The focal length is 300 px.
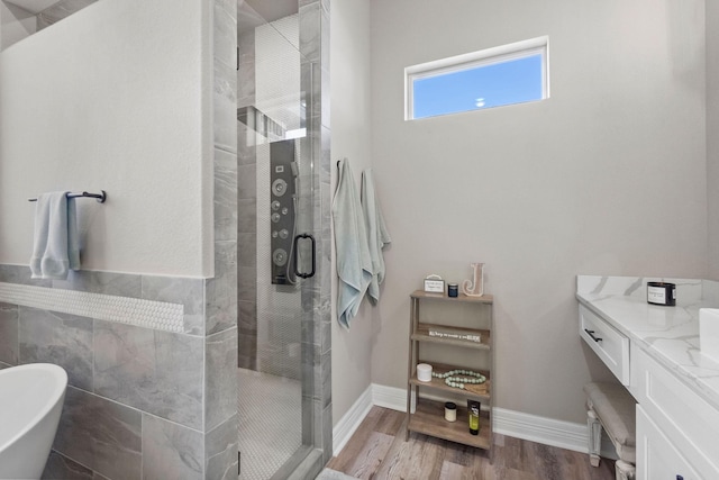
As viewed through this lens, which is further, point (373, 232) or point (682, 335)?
point (373, 232)

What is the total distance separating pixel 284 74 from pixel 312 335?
1395 mm

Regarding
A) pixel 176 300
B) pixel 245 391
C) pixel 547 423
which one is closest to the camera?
pixel 176 300

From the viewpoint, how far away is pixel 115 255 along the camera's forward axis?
1.20 metres

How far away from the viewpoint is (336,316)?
71.5 inches

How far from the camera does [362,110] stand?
7.13 feet

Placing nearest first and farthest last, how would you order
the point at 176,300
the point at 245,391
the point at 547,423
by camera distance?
1. the point at 176,300
2. the point at 245,391
3. the point at 547,423

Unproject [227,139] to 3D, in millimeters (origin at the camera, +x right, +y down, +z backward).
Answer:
(-476, -361, -1091)

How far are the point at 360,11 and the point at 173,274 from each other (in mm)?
2171

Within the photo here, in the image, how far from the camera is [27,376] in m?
1.21

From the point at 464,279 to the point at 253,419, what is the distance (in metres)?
1.47

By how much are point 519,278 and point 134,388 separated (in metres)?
2.04

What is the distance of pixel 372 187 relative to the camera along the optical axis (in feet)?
6.91

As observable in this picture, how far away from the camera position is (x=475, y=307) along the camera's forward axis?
6.64 feet

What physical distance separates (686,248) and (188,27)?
2.52 meters

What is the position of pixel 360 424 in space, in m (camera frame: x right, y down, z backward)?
(0.00, 1.25, -2.04)

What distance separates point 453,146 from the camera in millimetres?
2068

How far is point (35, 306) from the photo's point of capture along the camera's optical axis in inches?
56.6

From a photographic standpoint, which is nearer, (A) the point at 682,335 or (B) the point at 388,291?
(A) the point at 682,335

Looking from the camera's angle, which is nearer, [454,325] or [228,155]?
[228,155]

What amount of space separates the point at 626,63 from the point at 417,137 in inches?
47.7

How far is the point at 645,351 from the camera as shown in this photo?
1.03 meters

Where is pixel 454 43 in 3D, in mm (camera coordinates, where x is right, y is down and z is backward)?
(653, -1353, -2082)
